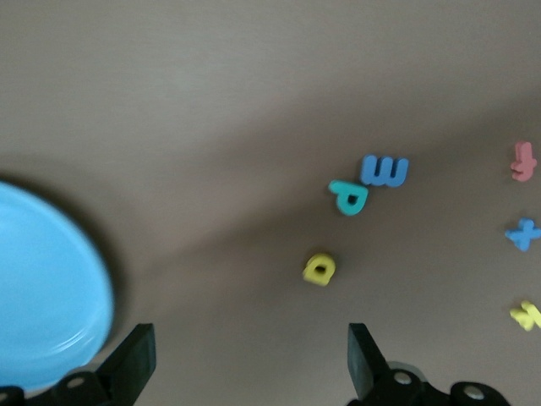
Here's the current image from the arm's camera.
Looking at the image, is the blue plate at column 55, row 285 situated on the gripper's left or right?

left

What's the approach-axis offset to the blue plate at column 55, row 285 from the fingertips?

approximately 11.1 cm

